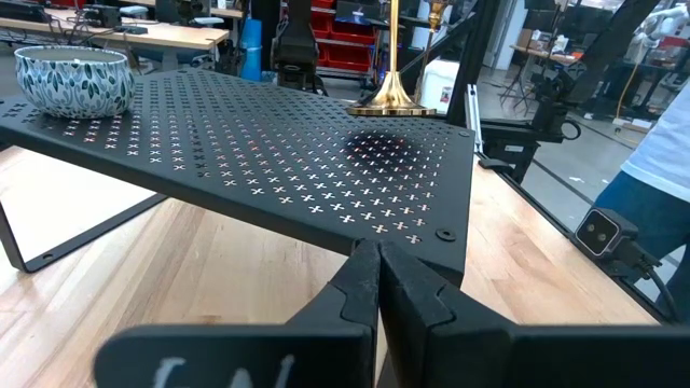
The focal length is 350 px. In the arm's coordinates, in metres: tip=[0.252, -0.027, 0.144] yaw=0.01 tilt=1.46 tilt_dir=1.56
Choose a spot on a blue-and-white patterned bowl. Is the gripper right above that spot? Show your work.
Blue-and-white patterned bowl: pixel (74, 78)
Spot straight below the gripper: below the picture
Offset right in the picture ≈ -0.178 m
Offset up in the picture ≈ 0.129 m
Picture right, in the arm's axes = (cos(yaw), sin(yaw)) = (cos(0.01), sin(0.01)) = (1.000, 0.010)
Picture up, in the arm's axes = (-sin(yaw), cos(yaw)) = (-0.010, 1.000)
Move = offset right * picture right + offset up * picture up = -0.178 * (1.000, 0.010) + 0.129 * (-0.010, 1.000) = (-0.179, 0.127) m
Goal = tip + move = (0.252, -0.027) + (-0.179, 0.127) = (0.073, 0.100) m
Distance to move = sqrt((-0.179)^2 + 0.127^2) = 0.219 m
Lined up (within 0.02 m)? 0.219 >= 0.02, so no
